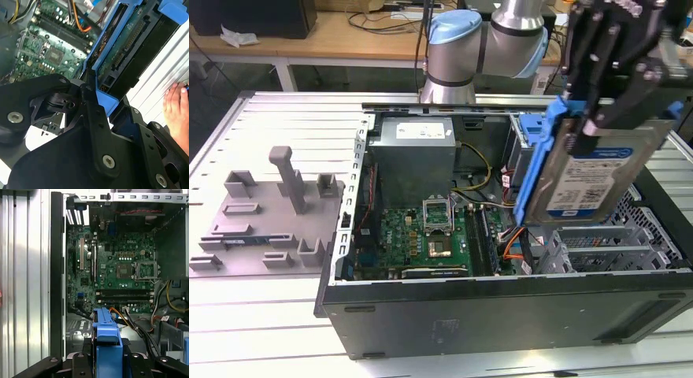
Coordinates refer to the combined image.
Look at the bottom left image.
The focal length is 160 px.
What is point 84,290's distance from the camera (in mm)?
437

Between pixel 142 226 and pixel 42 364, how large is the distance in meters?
0.346

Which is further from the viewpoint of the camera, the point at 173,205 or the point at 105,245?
the point at 105,245

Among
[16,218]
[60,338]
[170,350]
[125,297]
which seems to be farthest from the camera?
[16,218]

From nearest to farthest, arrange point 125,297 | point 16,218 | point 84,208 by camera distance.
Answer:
point 84,208
point 125,297
point 16,218

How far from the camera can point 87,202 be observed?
0.956 ft

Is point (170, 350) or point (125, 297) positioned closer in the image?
point (170, 350)

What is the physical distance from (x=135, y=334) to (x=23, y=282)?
0.361 m

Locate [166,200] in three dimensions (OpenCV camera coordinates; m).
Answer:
(0.134, -0.154, 0.289)

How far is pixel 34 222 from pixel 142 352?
49.7 cm

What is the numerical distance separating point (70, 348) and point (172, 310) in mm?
309

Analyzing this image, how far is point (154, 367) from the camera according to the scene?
0.111 meters

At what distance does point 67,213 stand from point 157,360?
1.144 ft

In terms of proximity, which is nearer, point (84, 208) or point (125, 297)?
point (84, 208)

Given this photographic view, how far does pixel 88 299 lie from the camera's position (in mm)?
435

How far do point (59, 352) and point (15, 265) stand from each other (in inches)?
11.84

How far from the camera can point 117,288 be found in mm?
438

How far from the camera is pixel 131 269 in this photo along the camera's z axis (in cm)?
43.9

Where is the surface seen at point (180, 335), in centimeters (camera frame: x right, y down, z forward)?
(17.0, 10.4, 30.6)

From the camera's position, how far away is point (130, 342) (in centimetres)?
45.3

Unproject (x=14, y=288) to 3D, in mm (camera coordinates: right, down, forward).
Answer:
(-234, 14, 455)

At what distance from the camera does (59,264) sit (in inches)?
11.08

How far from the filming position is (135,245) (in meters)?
0.440
